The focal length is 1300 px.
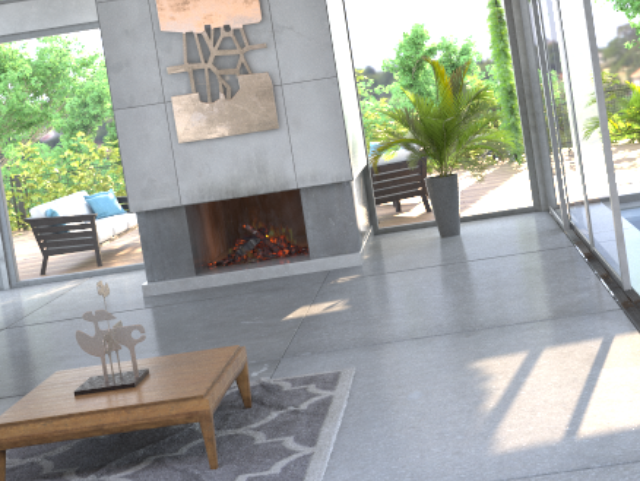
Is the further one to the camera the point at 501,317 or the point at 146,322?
the point at 146,322

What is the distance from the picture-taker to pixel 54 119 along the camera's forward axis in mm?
14012

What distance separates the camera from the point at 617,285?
28.7 ft

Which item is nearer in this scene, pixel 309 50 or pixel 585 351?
pixel 585 351

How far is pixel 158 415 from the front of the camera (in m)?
5.97

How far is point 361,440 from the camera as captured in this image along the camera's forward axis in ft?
19.9

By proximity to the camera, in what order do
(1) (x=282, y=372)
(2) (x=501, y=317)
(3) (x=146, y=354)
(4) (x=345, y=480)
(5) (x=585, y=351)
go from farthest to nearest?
(3) (x=146, y=354), (2) (x=501, y=317), (1) (x=282, y=372), (5) (x=585, y=351), (4) (x=345, y=480)

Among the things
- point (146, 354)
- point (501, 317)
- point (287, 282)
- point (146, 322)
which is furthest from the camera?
point (287, 282)

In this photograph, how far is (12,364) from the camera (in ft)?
31.4

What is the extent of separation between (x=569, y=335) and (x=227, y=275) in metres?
4.92

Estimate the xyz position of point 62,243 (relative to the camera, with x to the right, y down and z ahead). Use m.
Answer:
(-2.76, 0.02, 14.19)

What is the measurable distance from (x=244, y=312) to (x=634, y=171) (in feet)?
23.9

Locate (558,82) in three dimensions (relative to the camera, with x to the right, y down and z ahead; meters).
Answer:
(2.07, -1.37, 11.08)

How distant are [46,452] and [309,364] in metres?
1.77

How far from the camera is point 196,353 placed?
6.97 metres

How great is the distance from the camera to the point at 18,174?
14128 millimetres

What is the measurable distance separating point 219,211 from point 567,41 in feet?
16.3

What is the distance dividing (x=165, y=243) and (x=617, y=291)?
4.87m

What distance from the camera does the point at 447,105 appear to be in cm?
1238

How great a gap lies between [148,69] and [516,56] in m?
4.02

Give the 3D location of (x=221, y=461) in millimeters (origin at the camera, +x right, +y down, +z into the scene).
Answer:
(-448, 1009, 6100)

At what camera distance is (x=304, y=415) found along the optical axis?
666 cm

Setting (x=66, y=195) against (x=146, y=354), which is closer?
(x=146, y=354)
